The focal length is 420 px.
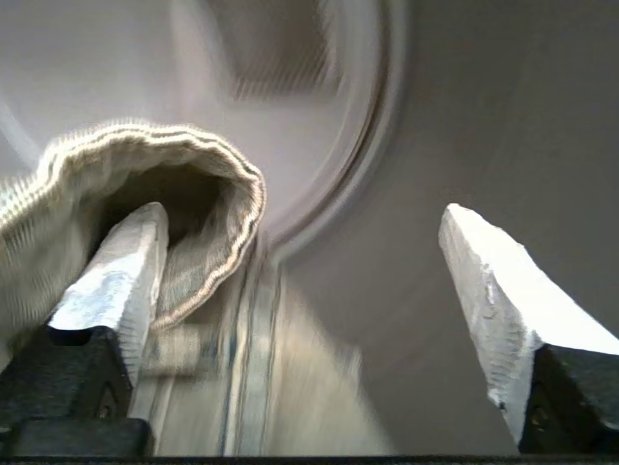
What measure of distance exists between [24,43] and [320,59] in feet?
1.277

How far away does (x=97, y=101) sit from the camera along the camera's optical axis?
546 mm

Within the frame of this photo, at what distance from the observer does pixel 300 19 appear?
0.547m

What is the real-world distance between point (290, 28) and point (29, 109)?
0.371 m

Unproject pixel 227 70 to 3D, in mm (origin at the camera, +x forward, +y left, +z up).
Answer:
(557, 112, 219)

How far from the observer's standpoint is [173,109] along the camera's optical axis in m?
0.564

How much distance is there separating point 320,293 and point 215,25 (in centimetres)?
38.7

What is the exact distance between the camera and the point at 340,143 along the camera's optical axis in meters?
0.608

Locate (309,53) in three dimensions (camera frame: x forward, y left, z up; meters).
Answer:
(0.564, 0.002, 0.242)

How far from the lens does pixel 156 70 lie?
1.787 feet

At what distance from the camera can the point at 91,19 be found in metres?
0.512

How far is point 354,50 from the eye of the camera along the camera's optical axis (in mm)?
571

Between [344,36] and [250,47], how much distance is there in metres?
0.127

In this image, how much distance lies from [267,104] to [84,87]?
251mm

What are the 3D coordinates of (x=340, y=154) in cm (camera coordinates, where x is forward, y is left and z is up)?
(61.0, -4.3, 11.4)

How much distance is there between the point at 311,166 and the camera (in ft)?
2.023

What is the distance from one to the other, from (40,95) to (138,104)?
0.131 meters

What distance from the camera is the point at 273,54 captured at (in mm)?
558
